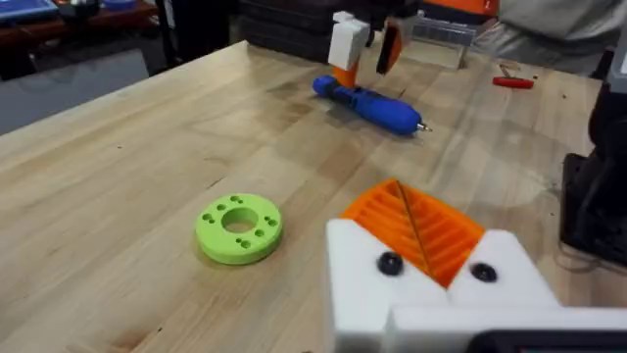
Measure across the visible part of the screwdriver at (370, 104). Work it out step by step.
Physical size: about 21.1 cm
Opposite edges: (317, 79), (428, 131)
Size in pixels = sqrt((428 - 317)^2 + (131 - 79)^2) = 123 px
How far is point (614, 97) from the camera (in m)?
0.338
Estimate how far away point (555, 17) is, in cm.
81.4
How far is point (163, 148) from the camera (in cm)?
49.9
